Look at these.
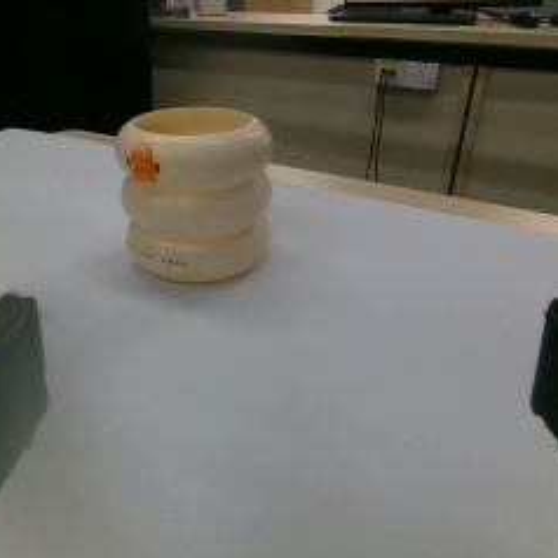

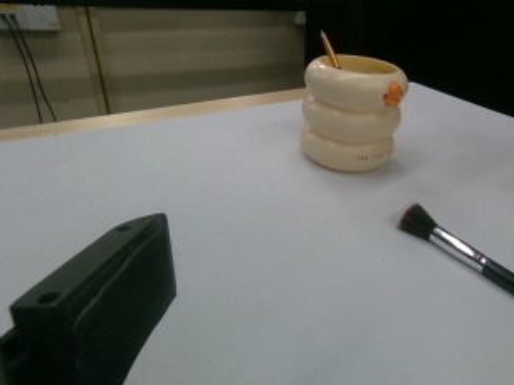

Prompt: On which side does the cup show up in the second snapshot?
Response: right

